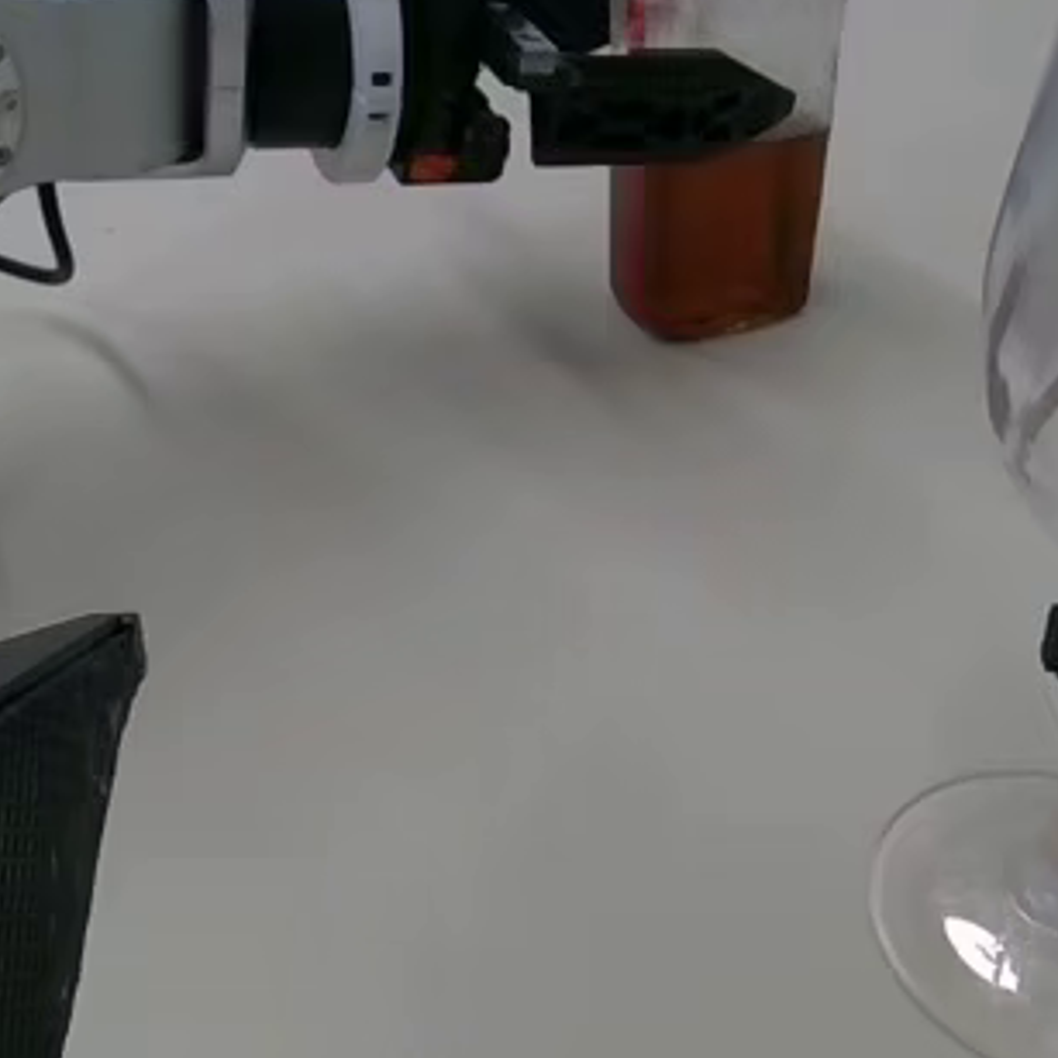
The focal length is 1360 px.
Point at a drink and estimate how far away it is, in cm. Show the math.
Location: (711, 236)
Endpoints: (610, 264), (819, 224)
Apparent span = √((819 - 610)² + (264 - 224)²) = 213 px
Actual span ≈ 6.2 cm
Depth = focal length × actual span / apparent span = 1360 × 6.2 / 213 = 39.6 cm
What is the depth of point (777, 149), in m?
0.372
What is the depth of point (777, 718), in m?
0.278
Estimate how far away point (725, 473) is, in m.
0.346
